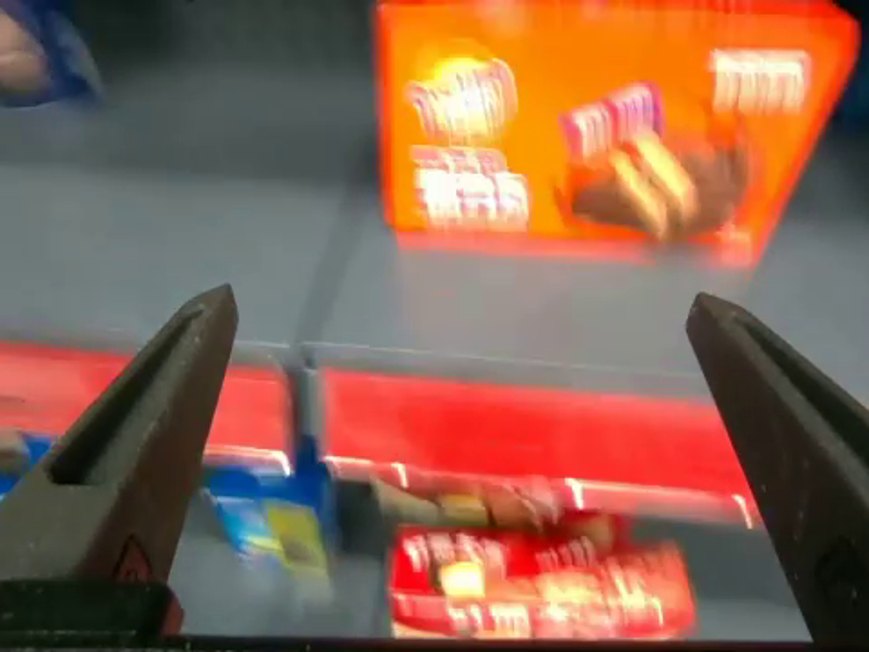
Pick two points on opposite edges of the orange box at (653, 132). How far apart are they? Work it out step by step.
True span: about 19.0 cm
Edge pixels: (382, 132), (819, 132)
Span in the image = 819 - 382 = 437 px
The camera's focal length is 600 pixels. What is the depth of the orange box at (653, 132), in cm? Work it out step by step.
Distance from the camera = focal length * true span / span in the image = 600 * 19.0 / 437 = 26.1 cm
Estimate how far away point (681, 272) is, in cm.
29.3
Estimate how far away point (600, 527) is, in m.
0.540
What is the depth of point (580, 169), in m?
0.286
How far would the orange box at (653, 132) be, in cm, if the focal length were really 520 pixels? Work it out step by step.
Distance from the camera = focal length * true span / span in the image = 520 * 19.0 / 437 = 22.6 cm
